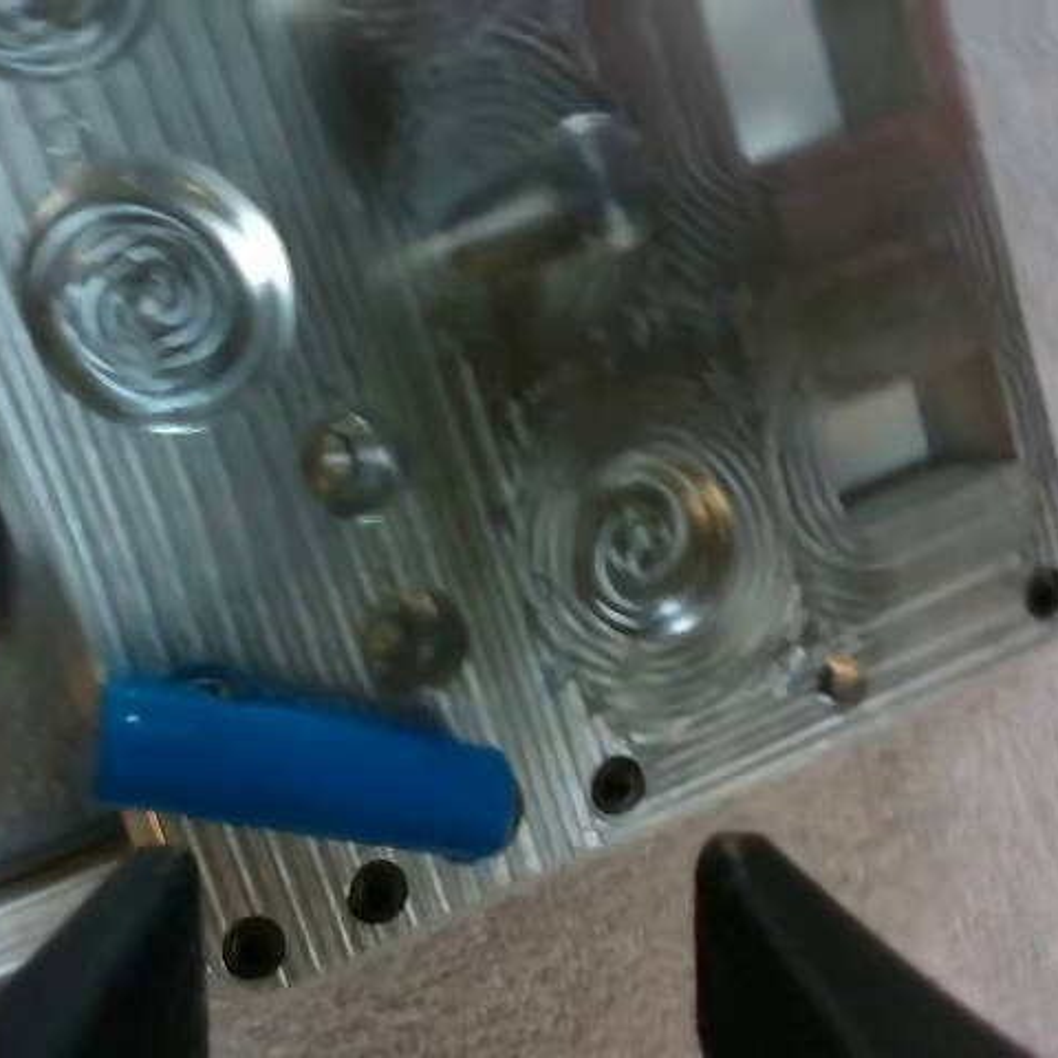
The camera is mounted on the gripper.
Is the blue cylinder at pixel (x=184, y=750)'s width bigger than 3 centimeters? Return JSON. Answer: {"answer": false}
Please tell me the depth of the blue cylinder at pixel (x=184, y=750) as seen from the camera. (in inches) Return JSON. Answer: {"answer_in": 7.8}
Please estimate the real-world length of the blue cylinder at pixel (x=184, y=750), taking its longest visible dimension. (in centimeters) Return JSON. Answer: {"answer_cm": 6.9}
